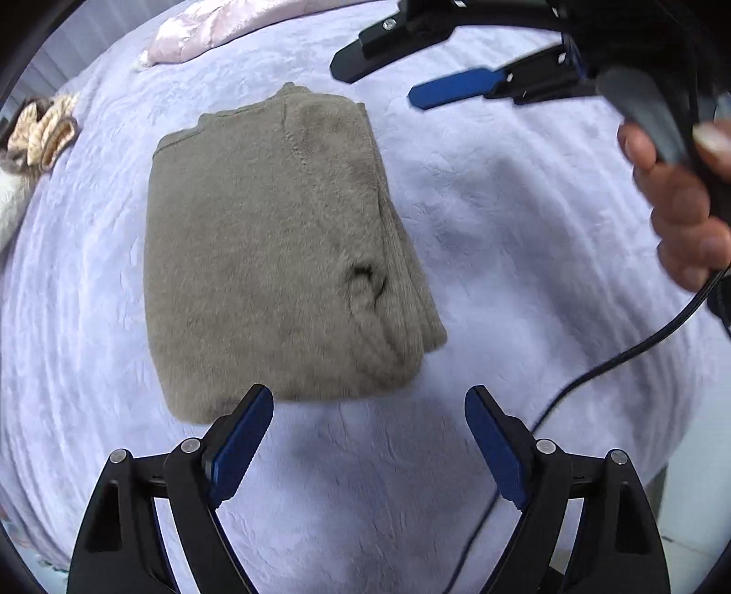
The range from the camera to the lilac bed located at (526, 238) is 20.9 cm.
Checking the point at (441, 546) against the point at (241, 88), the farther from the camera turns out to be the point at (241, 88).
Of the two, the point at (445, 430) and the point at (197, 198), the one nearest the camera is the point at (445, 430).
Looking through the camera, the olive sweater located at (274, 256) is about 20.4 cm away.
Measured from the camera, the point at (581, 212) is 21.4 cm away.
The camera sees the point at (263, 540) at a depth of 16.6 cm.
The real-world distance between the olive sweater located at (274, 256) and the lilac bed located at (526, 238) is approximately 20.7 cm.
